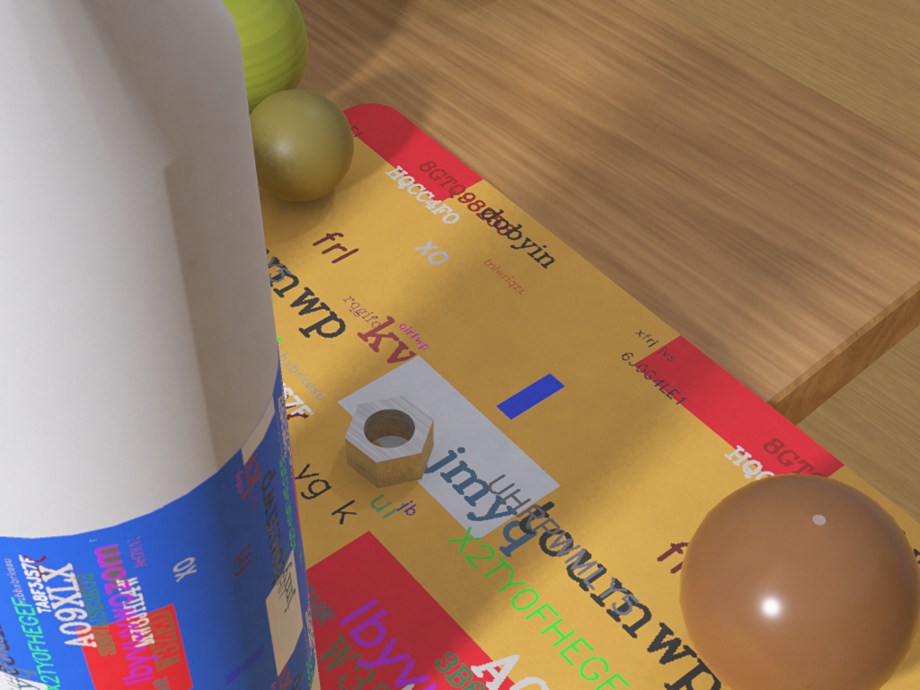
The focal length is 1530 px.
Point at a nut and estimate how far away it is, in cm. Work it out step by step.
Pixel: (385, 424)
Opposite edges: (346, 450), (433, 432)
Size in pixels = √((433 - 346)² + (450 - 432)²) = 89 px
True size ≈ 2.9 cm
Depth = focal length × true size / size in pixels = 1530 × 2.9 / 89 = 49.9 cm
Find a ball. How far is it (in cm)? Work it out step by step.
Pixel: (300, 145)
Opposite edges: (296, 89), (310, 200)
Size in pixels = √((310 - 296)² + (200 - 89)²) = 112 px
True size ≈ 4.2 cm
Depth = focal length × true size / size in pixels = 1530 × 4.2 / 112 = 57.4 cm
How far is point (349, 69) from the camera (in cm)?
66.0
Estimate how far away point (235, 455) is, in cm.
30.8
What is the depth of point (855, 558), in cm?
40.1
